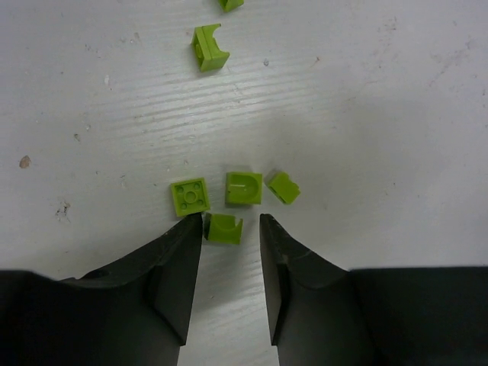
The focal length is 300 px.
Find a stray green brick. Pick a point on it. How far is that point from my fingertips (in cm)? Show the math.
Where the fingertips would meet: at (234, 219), depth ≈ 14.9 cm
Stray green brick: at (191, 196), depth ≈ 14.5 cm
Ahead = object depth − fingertip depth = 14.5 − 14.9 = -0.4 cm
Right of the fingertips ≈ -2.1 cm
Down from the fingertips ≈ -1.2 cm
Distance = √(ahead² + right² + down²) = √((-0.4)² + (-2.1)² + (-1.2)²) = 2.5 cm
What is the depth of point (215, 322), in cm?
15.8
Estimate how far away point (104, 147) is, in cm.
14.2
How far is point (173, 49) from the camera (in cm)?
15.1
